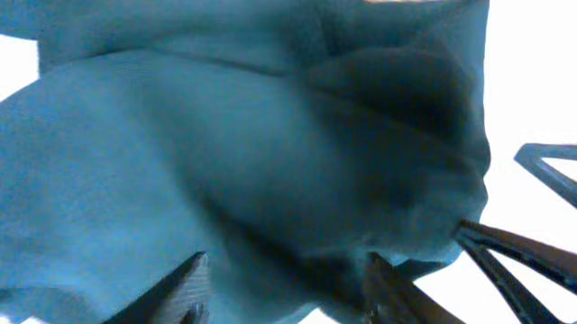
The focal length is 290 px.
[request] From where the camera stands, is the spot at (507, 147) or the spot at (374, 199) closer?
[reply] spot at (374, 199)
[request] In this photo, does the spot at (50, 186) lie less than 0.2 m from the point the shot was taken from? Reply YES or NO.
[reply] YES
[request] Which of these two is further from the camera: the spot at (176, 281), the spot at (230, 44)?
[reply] spot at (230, 44)
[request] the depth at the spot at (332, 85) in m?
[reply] 0.148
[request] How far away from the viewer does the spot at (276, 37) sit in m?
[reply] 0.134
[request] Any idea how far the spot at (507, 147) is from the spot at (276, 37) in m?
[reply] 0.217
